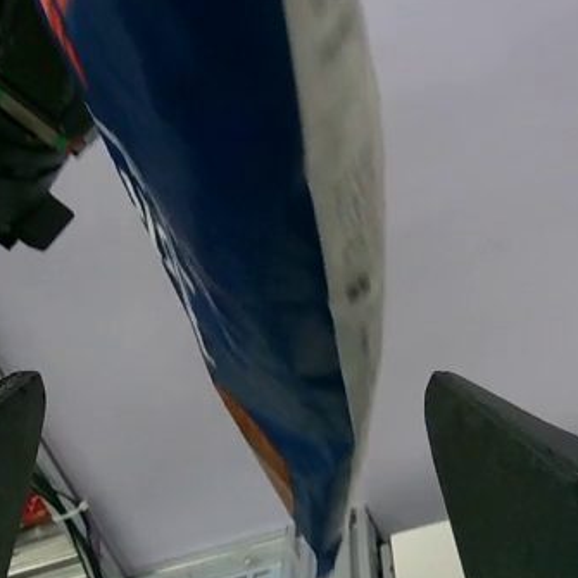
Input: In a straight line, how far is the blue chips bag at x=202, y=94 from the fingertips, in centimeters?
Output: around 8.6 centimetres
